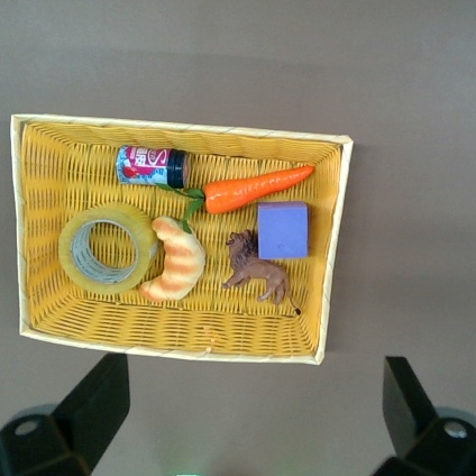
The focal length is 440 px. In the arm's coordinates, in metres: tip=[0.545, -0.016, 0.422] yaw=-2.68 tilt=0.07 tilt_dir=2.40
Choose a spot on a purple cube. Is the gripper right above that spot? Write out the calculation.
Purple cube: pixel (282, 220)
Spot straight below the gripper: (269, 196)
Gap right in the picture: about 0.016 m
Gap up in the picture: about -0.021 m
Picture right, in the arm's axes = (cos(yaw), sin(yaw)) = (cos(-2.68), sin(-2.68)) = (-0.895, -0.445)
Picture up, in the arm's axes = (-sin(yaw), cos(yaw)) = (0.445, -0.895)
Move = gap right * picture right + gap up * picture up = 0.016 * (-0.895, -0.445) + (-0.021) * (0.445, -0.895) = (-0.024, 0.012) m
Target = tip + move = (0.545, -0.016) + (-0.024, 0.012) = (0.521, -0.004) m
Distance to move = sqrt((-0.024)^2 + 0.012^2) = 0.027 m
Lined up (within 0.02 m)? 0.027 >= 0.02, so no
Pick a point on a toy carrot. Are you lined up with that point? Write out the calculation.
Toy carrot: pixel (222, 195)
Spot straight below the gripper: (269, 196)
Gap right in the picture: about -0.057 m
Gap up in the picture: about 0.006 m
Picture right, in the arm's axes = (cos(yaw), sin(yaw)) = (cos(-2.68), sin(-2.68)) = (-0.895, -0.445)
Picture up, in the arm's axes = (-sin(yaw), cos(yaw)) = (0.445, -0.895)
Move = gap right * picture right + gap up * picture up = -0.057 * (-0.895, -0.445) + 0.006 * (0.445, -0.895) = (0.054, 0.020) m
Target = tip + move = (0.545, -0.016) + (0.054, 0.020) = (0.599, 0.004) m
Distance to move = sqrt(0.054^2 + 0.020^2) = 0.058 m
Lined up (within 0.02 m)? 0.058 >= 0.02, so no
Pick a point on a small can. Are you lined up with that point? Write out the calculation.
Small can: pixel (140, 164)
Spot straight below the gripper: (269, 196)
Gap right in the picture: about -0.151 m
Gap up in the picture: about 0.047 m
Picture right, in the arm's axes = (cos(yaw), sin(yaw)) = (cos(-2.68), sin(-2.68)) = (-0.895, -0.445)
Picture up, in the arm's axes = (-sin(yaw), cos(yaw)) = (0.445, -0.895)
Move = gap right * picture right + gap up * picture up = -0.151 * (-0.895, -0.445) + 0.047 * (0.445, -0.895) = (0.156, 0.025) m
Target = tip + move = (0.545, -0.016) + (0.156, 0.025) = (0.701, 0.009) m
Distance to move = sqrt(0.156^2 + 0.025^2) = 0.158 m
Lined up (within 0.02 m)? 0.158 >= 0.02, so no
